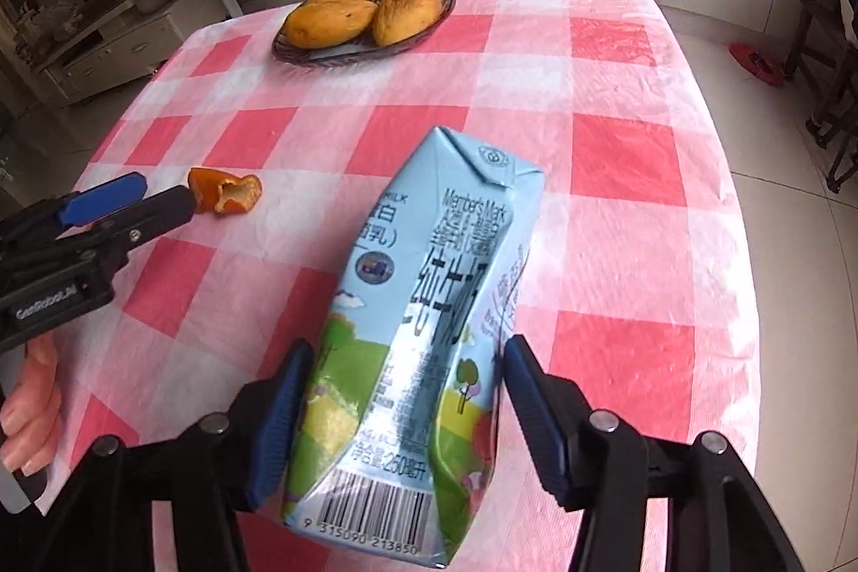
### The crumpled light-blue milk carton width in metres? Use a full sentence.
For the crumpled light-blue milk carton, the width is 0.045 m.

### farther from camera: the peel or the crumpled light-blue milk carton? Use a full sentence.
Out of the peel and the crumpled light-blue milk carton, the one further from the camera is the peel.

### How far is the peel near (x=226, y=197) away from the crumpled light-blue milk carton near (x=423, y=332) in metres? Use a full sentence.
Taking depth into account, the peel and the crumpled light-blue milk carton are 0.152 m apart.

